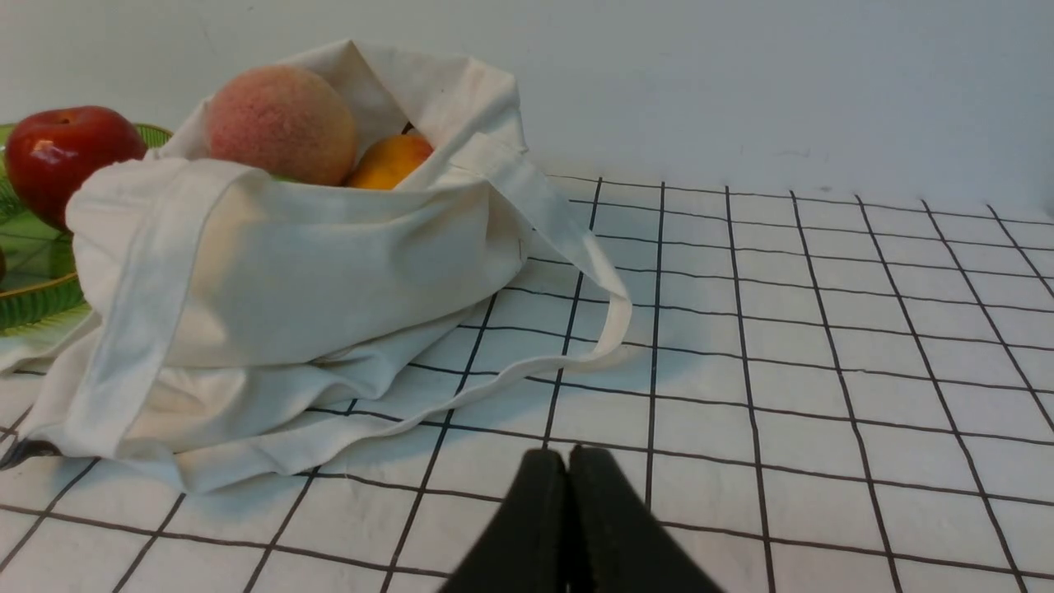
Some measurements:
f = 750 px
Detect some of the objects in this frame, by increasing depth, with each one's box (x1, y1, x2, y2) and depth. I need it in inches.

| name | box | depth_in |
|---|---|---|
| white cloth bag | [22, 41, 632, 492] | 12.0 |
| peach | [205, 65, 357, 185] | 14.6 |
| peach | [347, 135, 433, 190] | 16.4 |
| red apple | [4, 106, 147, 231] | 17.4 |
| green basket | [0, 124, 172, 336] | 17.4 |

